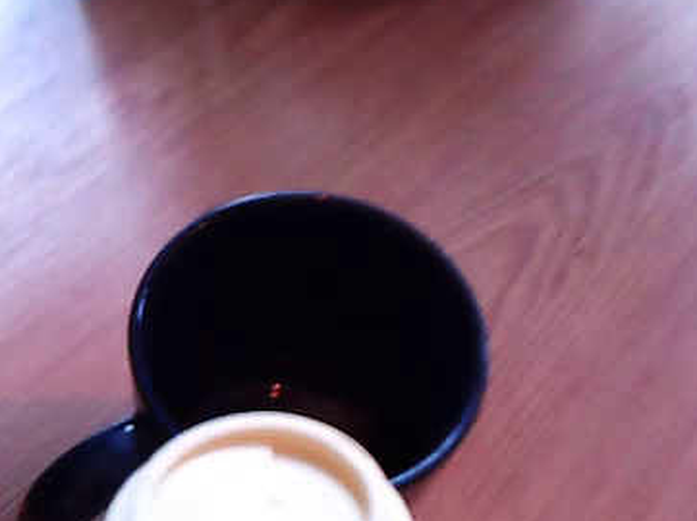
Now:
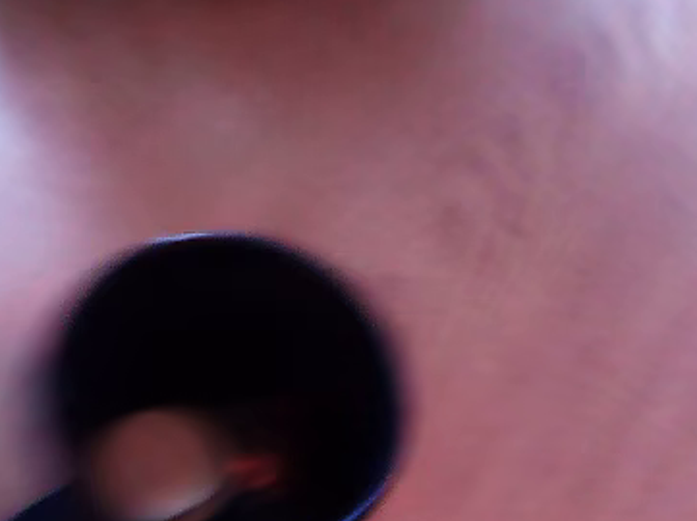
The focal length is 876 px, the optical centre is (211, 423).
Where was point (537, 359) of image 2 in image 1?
[592, 375]
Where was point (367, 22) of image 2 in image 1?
[451, 48]
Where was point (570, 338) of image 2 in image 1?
[626, 358]
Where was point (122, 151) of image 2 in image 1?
[205, 140]
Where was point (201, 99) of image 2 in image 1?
[285, 101]
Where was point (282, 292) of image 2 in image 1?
[364, 256]
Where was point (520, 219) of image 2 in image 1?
[585, 242]
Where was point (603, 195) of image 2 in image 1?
[667, 229]
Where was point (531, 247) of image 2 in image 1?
[594, 270]
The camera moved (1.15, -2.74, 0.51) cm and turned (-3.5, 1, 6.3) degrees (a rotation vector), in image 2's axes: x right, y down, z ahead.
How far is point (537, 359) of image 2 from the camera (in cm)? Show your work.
Match in image 1: (592, 375)
Lens distortion: small
Corrected for the turn = (592, 375) rotated by (3.5, -1, -6.3) degrees = (566, 281)
Disparity in y = 281 - 359 = -78 px
Pixels from centre = 281 - 423 = -142 px
Depth = (focal length * move down - pixels from centre * move ahead) / disparity = (876 * (-2.74) - (-142) * 0.51) / (-78) = (-2400.24 - (-72.42)) / (-78) = -2327.82 / (-78) = 29.8 cm
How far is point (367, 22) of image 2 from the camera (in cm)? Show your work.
Match in image 1: (451, 48)
Lens distortion: small
Corrected for the turn = (451, 48) rotated by (3.5, -1, -6.3) degrees = (395, -39)
Disparity in y = -39 - 22 = -61 px
Pixels from centre = -39 - 423 = -462 px
Depth = (focal length * move down - pixels from centre * move ahead) / disparity = (876 * (-2.74) - (-462) * 0.51) / (-61) = (-2400.24 - (-235.62)) / (-61) = -2164.62 / (-61) = 35.5 cm
